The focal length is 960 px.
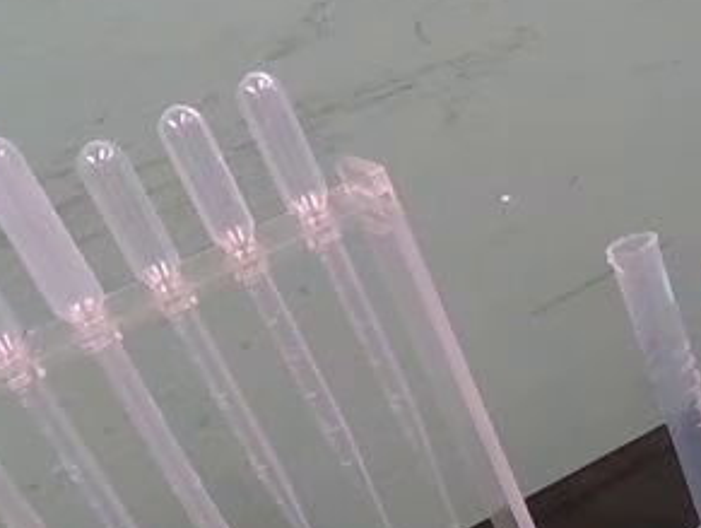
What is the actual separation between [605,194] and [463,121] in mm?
113

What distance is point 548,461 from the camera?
0.682 m

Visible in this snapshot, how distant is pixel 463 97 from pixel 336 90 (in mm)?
81

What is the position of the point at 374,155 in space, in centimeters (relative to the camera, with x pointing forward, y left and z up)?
(61.5, -1.7, 6.7)

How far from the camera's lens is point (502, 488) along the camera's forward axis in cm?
28.8

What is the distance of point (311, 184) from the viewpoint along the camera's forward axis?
0.283 m

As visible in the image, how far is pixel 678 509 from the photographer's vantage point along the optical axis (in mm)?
351

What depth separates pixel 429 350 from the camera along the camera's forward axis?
0.941 feet

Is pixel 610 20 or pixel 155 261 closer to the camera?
pixel 155 261

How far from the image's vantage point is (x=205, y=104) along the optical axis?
1.935 feet

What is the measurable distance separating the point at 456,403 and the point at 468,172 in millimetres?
356

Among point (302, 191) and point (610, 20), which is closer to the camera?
point (302, 191)

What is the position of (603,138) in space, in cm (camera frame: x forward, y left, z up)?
(63.8, -17.0, 8.4)

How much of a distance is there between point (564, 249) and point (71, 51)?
0.328 meters

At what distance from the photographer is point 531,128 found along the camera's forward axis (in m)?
0.627

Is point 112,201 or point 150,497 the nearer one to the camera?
point 112,201

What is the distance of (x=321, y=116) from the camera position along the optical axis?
60.3cm

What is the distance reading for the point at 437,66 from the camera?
0.609 m

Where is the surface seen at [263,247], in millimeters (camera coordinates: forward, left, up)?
(285, 24, 4)

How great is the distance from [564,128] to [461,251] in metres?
0.106

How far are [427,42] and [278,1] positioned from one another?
0.092m
